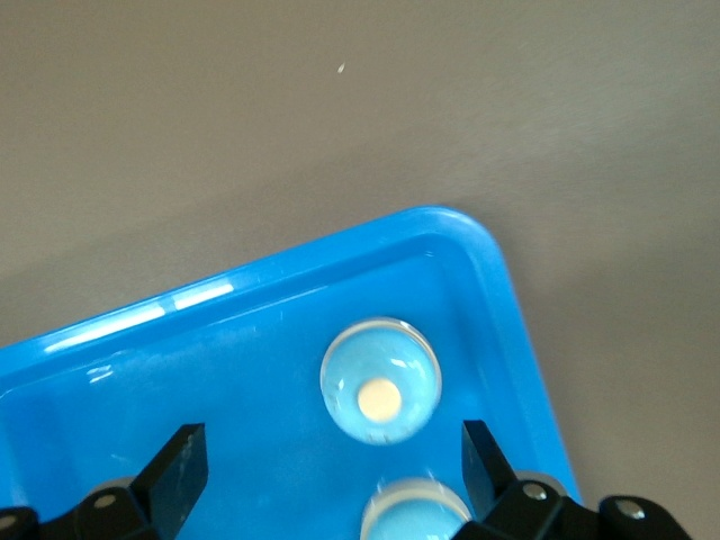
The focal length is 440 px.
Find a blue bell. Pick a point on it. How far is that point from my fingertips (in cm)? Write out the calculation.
Where the fingertips would meet: at (333, 430), depth ≈ 16.4 cm
Blue bell: at (381, 394), depth ≈ 20.6 cm
Ahead = object depth − fingertip depth = 20.6 − 16.4 = 4.2 cm
Right of the fingertips ≈ 2.0 cm
Down from the fingertips ≈ -0.2 cm
Total distance = √(ahead² + right² + down²) = √(4.2² + 2.0² + (-0.2)²) = 4.7 cm
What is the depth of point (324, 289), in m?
0.246
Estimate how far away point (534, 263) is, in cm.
23.9
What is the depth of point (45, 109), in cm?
25.5
